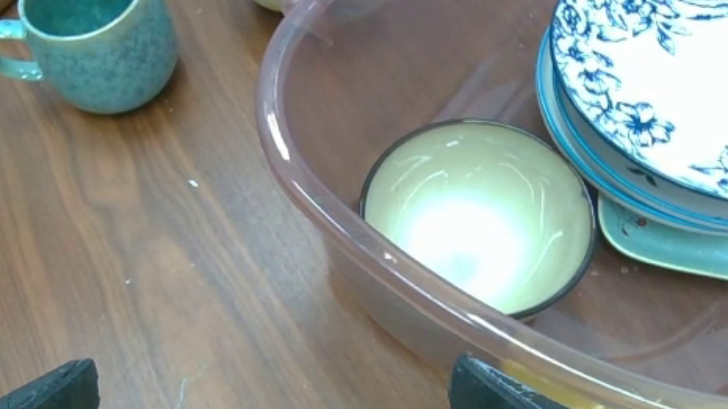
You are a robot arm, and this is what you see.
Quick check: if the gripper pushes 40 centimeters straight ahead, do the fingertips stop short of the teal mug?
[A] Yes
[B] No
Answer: [B] No
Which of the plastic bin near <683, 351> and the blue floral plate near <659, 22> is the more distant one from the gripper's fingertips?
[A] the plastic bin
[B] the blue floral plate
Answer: [B] the blue floral plate
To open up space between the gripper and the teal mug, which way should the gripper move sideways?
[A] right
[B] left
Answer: [A] right
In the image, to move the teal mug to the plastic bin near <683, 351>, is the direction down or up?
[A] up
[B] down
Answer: [B] down
